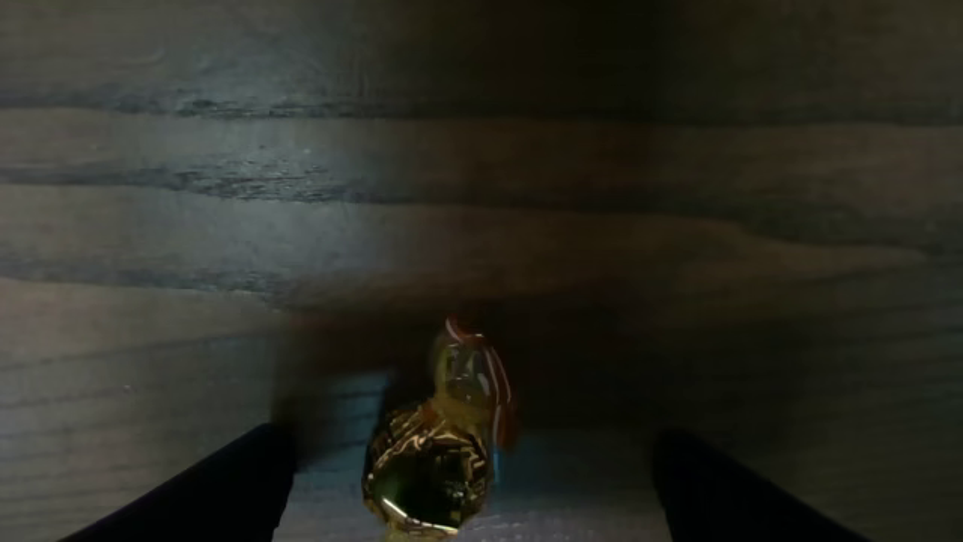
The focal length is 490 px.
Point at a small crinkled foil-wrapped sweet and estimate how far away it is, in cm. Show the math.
Pixel: (440, 438)
Edges: (390, 412), (494, 470)
Span in pixels = √((494 − 390)² + (470 − 412)²) = 119 px
Real span ≈ 2.1 cm
Distance from the camera = focal length × real span ÷ span in pixels = 490 × 2.1 ÷ 119 = 8.6 cm
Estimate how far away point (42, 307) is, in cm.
8.7
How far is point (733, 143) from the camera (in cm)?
8.2
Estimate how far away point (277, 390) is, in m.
0.094
